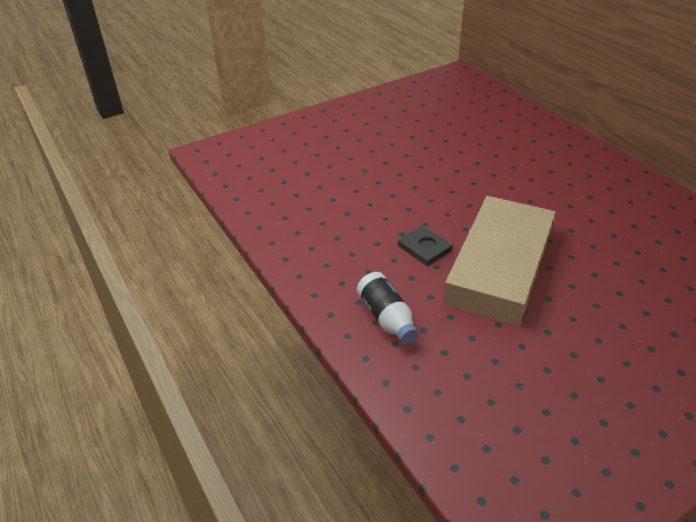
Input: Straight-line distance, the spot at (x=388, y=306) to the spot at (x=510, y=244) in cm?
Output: approximately 26 cm
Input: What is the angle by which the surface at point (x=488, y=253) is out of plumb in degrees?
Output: approximately 90 degrees
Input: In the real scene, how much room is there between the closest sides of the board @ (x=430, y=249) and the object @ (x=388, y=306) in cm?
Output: approximately 10 cm
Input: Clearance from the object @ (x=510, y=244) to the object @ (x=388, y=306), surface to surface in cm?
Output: approximately 7 cm
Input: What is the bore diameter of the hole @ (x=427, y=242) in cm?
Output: approximately 3 cm
